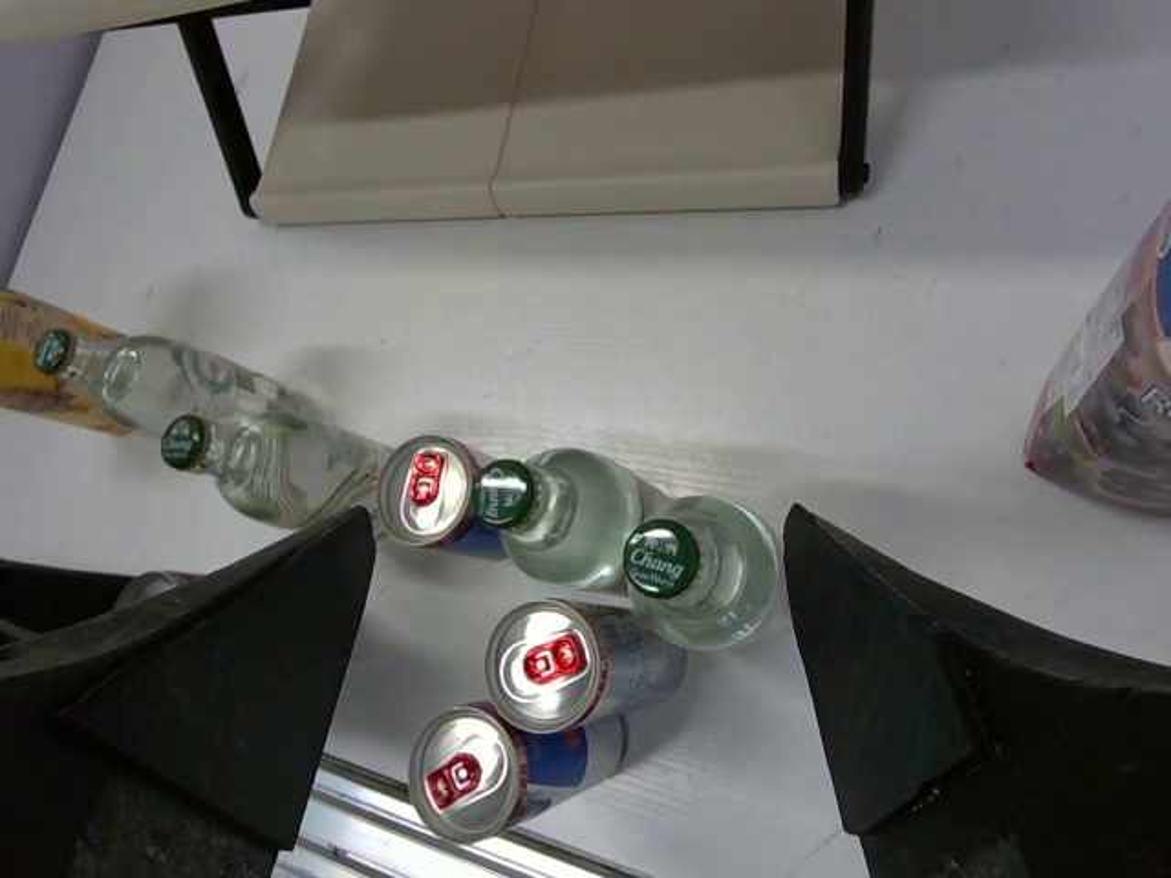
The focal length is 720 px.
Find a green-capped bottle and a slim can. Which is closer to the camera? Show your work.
Green-capped bottle: at (149, 379), depth ~ 42.8 cm
Slim can: at (485, 776), depth ~ 28.2 cm
Depths: 28.2 < 42.8
Answer: slim can
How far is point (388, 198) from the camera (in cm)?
53.6
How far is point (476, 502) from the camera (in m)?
0.275
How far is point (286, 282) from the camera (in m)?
0.581
